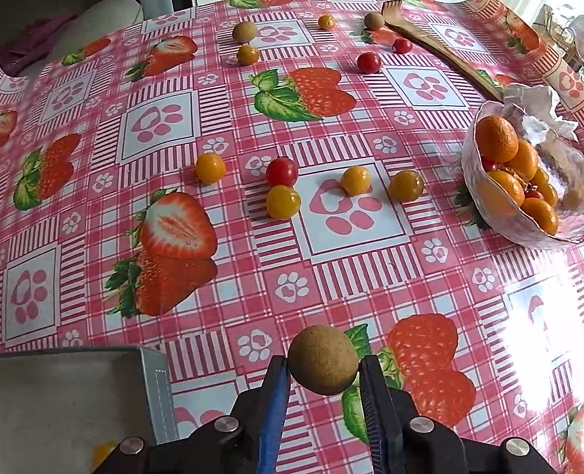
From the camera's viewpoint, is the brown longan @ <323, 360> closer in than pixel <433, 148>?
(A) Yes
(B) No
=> A
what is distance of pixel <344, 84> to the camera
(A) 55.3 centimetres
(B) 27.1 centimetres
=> B
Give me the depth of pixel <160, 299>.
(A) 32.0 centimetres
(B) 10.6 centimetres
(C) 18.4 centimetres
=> C
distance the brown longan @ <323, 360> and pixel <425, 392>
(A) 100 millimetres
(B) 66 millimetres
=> A
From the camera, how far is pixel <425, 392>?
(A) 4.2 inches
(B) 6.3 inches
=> B
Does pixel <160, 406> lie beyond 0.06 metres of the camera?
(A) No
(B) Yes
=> B
